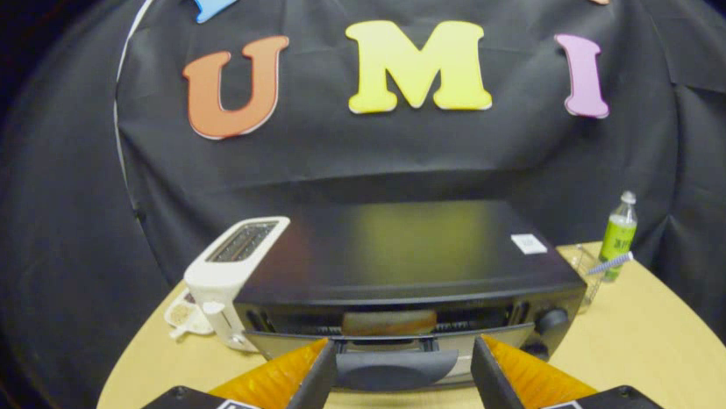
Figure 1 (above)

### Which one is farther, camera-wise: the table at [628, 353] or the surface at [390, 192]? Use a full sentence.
Checking the table at [628, 353] against the surface at [390, 192], the farther from the camera turns out to be the surface at [390, 192].

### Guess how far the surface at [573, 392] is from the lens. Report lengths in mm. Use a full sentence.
From the viewpoint of this photo, the surface at [573, 392] is 58 mm away.

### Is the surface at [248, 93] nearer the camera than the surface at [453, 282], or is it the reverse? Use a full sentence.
Comparing the surface at [248, 93] and the surface at [453, 282], the smaller distance from the camera belongs to the surface at [453, 282].

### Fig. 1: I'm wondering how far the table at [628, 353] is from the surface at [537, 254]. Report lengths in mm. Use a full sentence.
The surface at [537, 254] and the table at [628, 353] sit about 281 mm from each other.

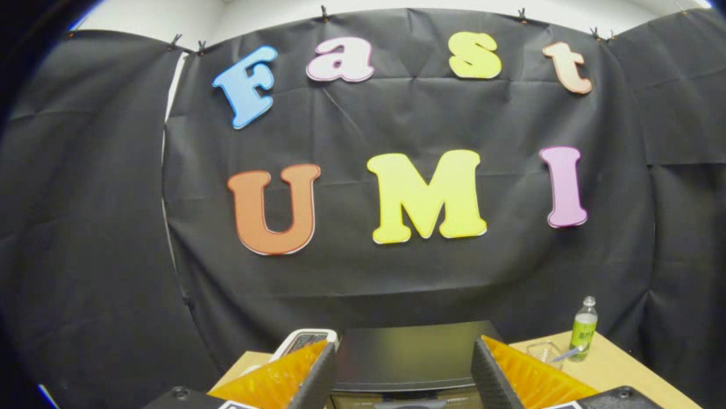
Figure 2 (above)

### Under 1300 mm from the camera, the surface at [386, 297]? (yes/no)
Yes

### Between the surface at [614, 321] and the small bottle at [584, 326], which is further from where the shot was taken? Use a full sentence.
Of the small bottle at [584, 326] and the surface at [614, 321], the one with the larger depth is the surface at [614, 321].

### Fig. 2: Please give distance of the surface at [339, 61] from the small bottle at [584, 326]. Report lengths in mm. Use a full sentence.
The small bottle at [584, 326] lies at a distance from the surface at [339, 61] of about 1185 mm.

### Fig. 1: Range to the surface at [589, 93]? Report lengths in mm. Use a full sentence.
From where the picture was taken, the surface at [589, 93] is about 532 mm away.

